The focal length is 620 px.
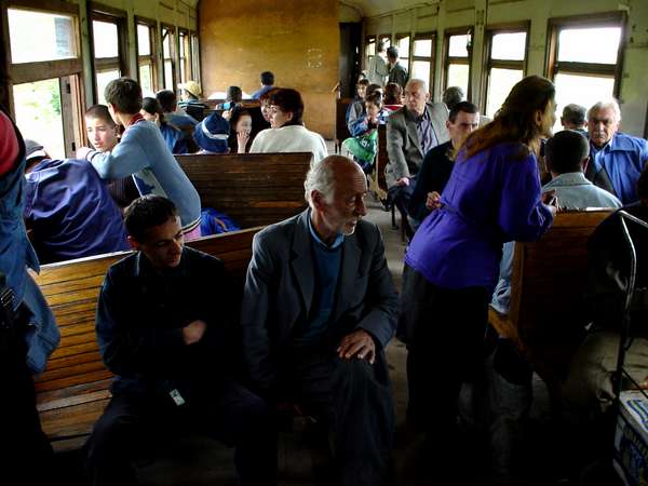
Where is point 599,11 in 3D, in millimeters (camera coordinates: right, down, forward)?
(2209, -1855, 4957)

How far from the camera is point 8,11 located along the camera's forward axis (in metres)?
4.00

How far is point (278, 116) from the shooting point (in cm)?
427

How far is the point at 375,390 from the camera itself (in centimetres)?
222

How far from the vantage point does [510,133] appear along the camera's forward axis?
2314 mm

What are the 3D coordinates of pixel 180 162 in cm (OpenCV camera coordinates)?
(-100, -56, 434)

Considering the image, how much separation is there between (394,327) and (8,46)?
3.17 metres

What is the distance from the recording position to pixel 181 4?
435 inches

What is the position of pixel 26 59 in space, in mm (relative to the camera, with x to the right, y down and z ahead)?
(-2078, -1278, 4324)

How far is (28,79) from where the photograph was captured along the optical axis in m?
4.28

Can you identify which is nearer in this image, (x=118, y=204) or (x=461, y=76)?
(x=118, y=204)

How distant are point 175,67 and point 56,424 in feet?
29.6

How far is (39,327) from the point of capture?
2.09 meters

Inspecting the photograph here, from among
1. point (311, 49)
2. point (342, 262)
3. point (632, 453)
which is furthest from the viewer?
point (311, 49)

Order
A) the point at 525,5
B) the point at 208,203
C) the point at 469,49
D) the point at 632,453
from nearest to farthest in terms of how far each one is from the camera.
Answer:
1. the point at 632,453
2. the point at 208,203
3. the point at 525,5
4. the point at 469,49

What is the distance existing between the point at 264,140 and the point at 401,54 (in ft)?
28.6

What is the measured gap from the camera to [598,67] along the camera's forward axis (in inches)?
197

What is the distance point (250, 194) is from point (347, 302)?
2166 millimetres

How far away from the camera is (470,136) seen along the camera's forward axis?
8.13ft

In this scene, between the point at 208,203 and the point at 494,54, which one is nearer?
the point at 208,203

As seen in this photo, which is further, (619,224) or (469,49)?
(469,49)

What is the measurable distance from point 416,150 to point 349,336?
295 centimetres

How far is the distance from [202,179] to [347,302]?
2289 mm
